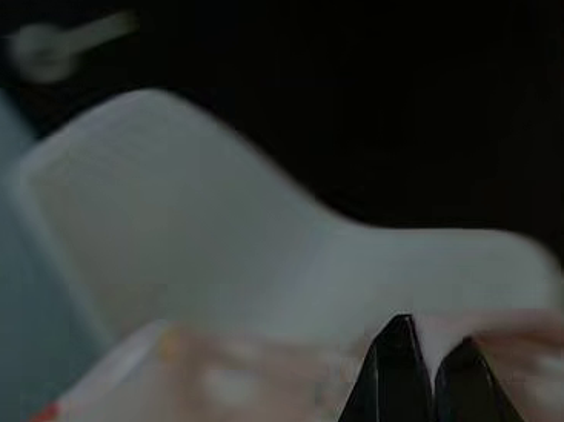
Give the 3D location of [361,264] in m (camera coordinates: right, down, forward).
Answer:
(0.112, 0.075, 0.861)

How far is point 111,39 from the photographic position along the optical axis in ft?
2.756

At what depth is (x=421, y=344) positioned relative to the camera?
9.4 centimetres

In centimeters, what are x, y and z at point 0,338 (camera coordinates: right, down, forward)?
(-38.6, 17.8, 90.8)

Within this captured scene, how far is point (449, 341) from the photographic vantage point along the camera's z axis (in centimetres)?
9.6

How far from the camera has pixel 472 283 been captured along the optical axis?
0.756m

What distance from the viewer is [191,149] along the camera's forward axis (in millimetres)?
856

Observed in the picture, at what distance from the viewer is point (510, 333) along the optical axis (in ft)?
0.381

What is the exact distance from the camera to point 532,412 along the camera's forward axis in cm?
11.0

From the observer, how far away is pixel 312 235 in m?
0.890

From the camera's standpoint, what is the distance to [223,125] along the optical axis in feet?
2.917

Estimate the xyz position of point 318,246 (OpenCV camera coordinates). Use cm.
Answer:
(5.4, 5.1, 88.9)
